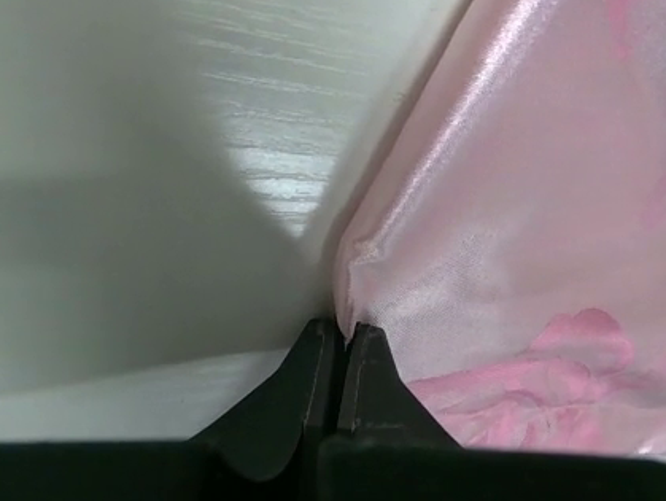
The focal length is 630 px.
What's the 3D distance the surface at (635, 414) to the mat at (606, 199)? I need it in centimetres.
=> ~11.3cm
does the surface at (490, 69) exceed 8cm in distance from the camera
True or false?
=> true
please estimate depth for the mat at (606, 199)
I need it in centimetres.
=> ~16.6cm
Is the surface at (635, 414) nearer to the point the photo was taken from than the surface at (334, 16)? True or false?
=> false
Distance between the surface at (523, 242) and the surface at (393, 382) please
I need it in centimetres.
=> ~7.0cm
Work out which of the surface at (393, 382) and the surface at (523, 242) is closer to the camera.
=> the surface at (393, 382)
